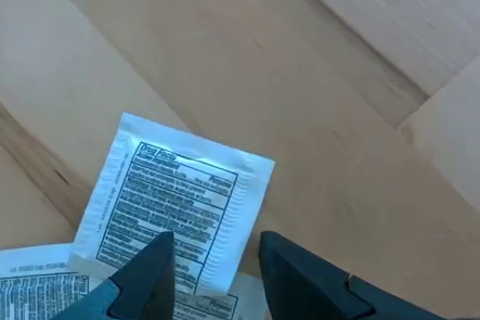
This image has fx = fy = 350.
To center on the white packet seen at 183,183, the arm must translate left.
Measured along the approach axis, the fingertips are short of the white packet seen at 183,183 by 0.4 inches.
